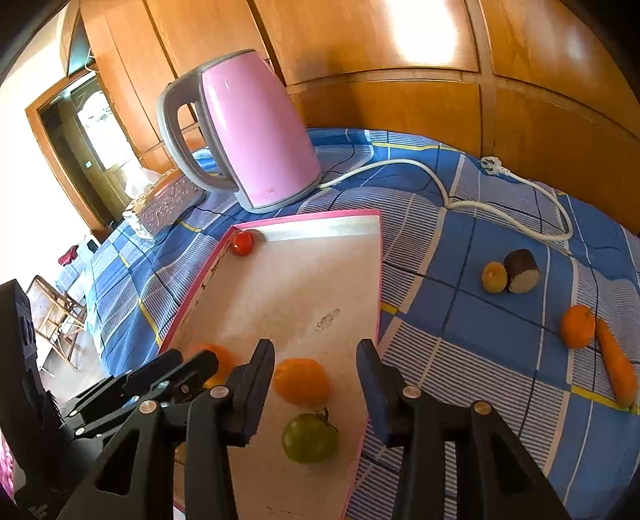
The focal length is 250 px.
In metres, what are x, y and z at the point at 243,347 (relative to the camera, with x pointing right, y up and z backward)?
(-0.063, -0.061, -0.206)

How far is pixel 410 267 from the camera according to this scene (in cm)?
22.0

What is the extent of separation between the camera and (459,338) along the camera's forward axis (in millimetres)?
164

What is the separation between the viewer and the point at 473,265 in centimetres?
20.1

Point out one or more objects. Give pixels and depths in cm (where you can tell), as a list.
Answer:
- green tomato [310, 438]: 11.9 cm
- red tomato [243, 243]: 28.3 cm
- pink-rimmed tray [303, 218]: 26.5 cm
- pink kettle [244, 140]: 26.9 cm
- yellow fruit [494, 276]: 17.1 cm
- carrot [617, 367]

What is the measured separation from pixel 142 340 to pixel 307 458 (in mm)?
246

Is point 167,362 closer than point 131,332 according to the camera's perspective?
Yes

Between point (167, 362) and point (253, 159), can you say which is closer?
point (167, 362)

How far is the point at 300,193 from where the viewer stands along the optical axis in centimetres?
33.6

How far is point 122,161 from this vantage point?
2415 millimetres

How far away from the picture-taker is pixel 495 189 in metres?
0.26

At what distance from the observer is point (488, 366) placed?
0.14 metres

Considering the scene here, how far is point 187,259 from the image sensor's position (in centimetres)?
34.1

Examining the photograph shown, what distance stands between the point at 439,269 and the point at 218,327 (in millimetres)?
221

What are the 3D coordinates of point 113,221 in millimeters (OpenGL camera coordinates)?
(-2990, 866, -2697)

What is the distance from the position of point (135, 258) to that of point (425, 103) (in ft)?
2.07

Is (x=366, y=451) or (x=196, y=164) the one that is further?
(x=196, y=164)

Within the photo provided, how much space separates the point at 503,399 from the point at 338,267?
0.19 meters
